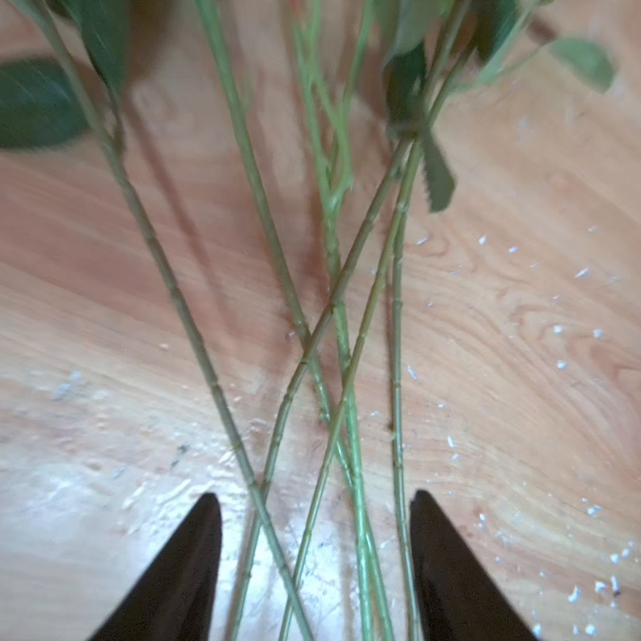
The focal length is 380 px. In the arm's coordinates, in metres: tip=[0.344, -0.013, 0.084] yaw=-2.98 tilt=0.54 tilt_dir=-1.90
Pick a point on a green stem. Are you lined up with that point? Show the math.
Green stem: pixel (28, 2)
Where the gripper would land: (265, 421)
Gap right in the image ≈ -0.084 m
Gap up in the image ≈ 0.148 m
Image right, in the arm's axes = (cos(yaw), sin(yaw)) = (cos(-2.98), sin(-2.98)) = (-0.987, -0.161)
Image up, in the arm's axes = (-sin(yaw), cos(yaw)) = (0.161, -0.987)
Move = gap right × image right + gap up × image up = -0.084 × (-0.987, -0.161) + 0.148 × (0.161, -0.987) = (0.107, -0.133) m
New position = tip + move = (0.344, -0.013) + (0.107, -0.133) = (0.451, -0.146) m
Distance to move = √(0.107² + (-0.133)²) = 0.171 m
Lined up (within 0.02 m)? 0.171 ≥ 0.02, so no
